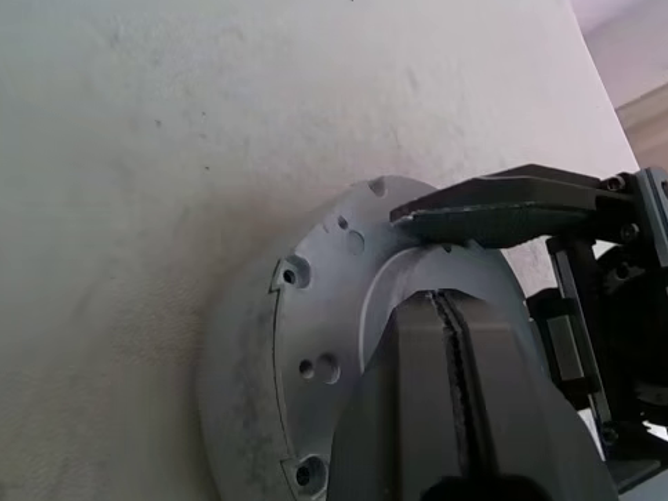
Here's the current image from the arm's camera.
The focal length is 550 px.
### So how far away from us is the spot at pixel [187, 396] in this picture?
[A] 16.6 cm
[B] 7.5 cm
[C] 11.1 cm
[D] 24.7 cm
C

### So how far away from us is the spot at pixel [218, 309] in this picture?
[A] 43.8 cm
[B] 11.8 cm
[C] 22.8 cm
B

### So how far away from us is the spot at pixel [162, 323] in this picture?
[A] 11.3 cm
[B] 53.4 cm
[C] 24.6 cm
A

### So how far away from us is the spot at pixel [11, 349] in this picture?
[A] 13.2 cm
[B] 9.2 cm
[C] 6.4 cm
B

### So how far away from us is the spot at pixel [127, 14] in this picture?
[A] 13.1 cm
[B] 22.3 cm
A

